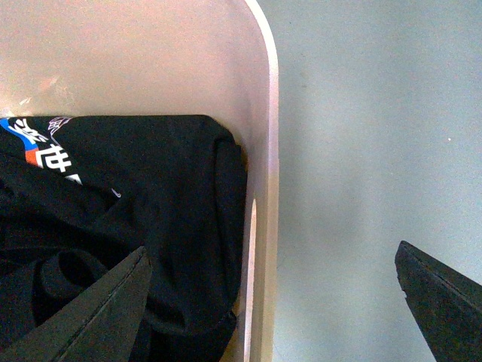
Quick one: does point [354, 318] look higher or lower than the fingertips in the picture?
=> lower
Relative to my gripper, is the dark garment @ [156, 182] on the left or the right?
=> left
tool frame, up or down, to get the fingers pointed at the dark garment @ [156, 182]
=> down
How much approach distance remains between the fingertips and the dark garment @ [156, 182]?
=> 116 mm
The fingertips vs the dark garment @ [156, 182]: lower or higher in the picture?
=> lower
